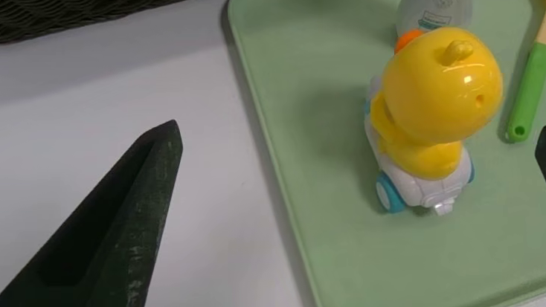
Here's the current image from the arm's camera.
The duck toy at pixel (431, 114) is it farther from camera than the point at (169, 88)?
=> no
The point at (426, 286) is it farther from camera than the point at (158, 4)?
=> no
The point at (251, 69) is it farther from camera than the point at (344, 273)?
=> yes
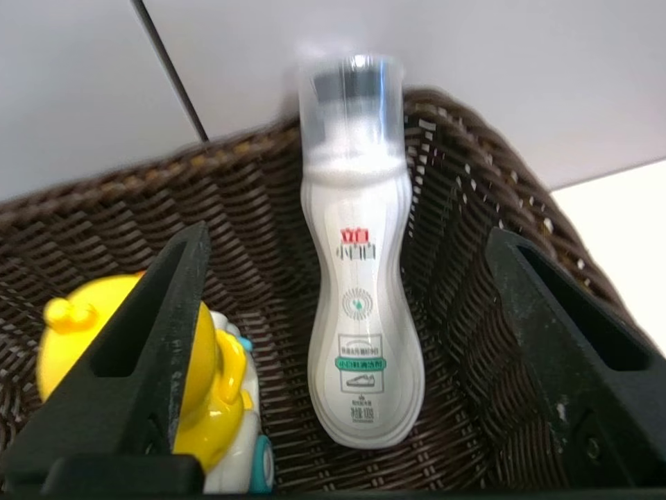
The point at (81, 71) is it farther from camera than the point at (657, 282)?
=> no
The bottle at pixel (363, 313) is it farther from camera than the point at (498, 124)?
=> no
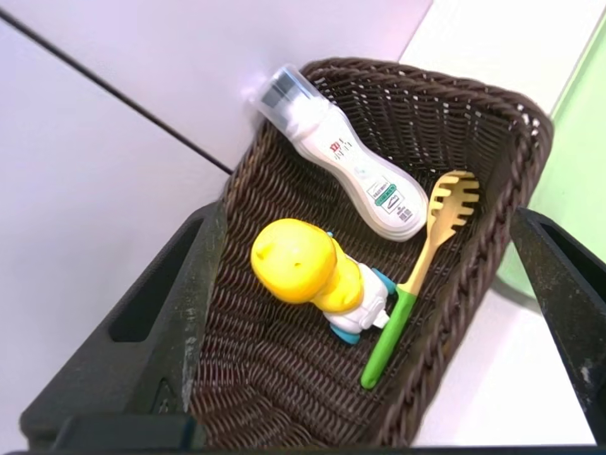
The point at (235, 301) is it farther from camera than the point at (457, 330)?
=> yes
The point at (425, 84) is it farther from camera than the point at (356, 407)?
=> no
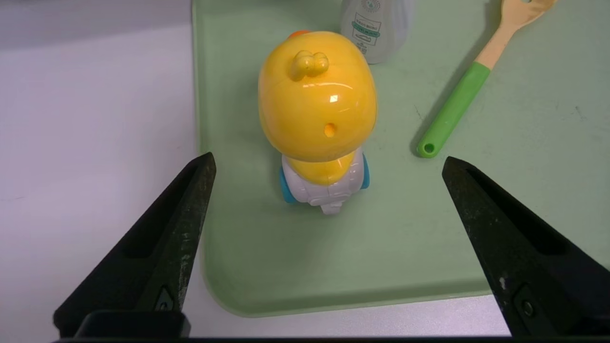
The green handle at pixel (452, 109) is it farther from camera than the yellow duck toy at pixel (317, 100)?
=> yes
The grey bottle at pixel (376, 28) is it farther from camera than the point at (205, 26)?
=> no
